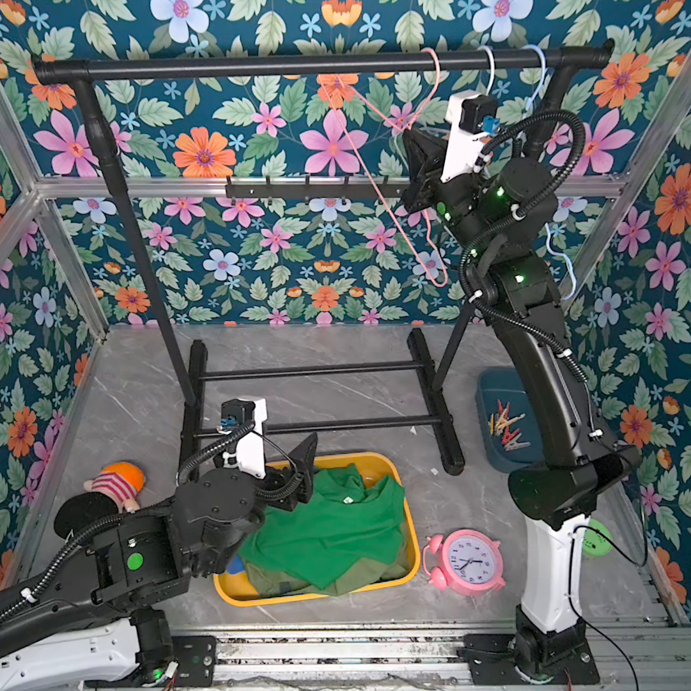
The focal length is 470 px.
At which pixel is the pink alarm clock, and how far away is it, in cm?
(454, 562), 83.1 cm
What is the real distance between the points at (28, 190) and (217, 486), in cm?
82.4
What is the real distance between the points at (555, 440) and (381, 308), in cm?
75.1
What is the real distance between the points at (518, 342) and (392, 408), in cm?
55.1
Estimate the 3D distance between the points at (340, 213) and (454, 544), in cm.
70.5
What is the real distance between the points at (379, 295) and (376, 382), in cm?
23.2
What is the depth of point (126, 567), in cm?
44.6
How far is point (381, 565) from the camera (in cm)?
76.8
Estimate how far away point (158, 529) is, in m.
0.477
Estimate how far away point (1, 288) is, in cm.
88.0
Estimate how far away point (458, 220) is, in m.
0.579
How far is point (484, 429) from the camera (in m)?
1.009
